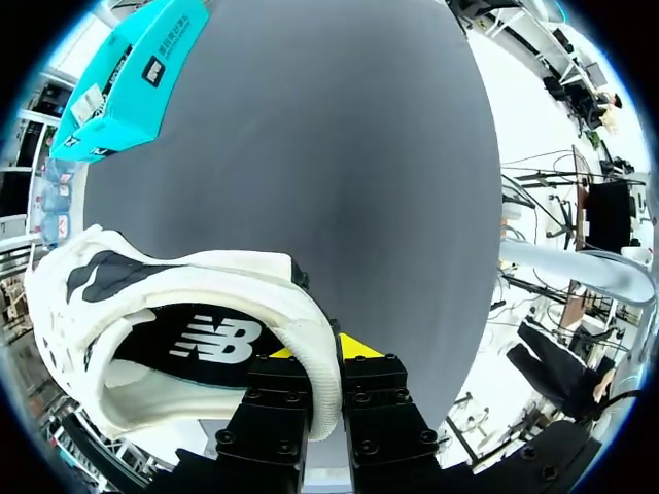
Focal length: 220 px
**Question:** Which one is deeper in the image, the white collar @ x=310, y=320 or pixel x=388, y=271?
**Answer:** pixel x=388, y=271

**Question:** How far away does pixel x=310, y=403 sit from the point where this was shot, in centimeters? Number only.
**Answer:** 6.9

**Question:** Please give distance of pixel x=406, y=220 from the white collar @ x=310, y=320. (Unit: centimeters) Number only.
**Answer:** 28.1

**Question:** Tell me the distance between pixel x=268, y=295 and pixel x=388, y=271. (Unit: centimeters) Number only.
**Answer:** 27.4

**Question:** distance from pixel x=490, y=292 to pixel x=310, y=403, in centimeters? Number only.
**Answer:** 45.3

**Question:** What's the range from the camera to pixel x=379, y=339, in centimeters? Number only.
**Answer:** 34.9

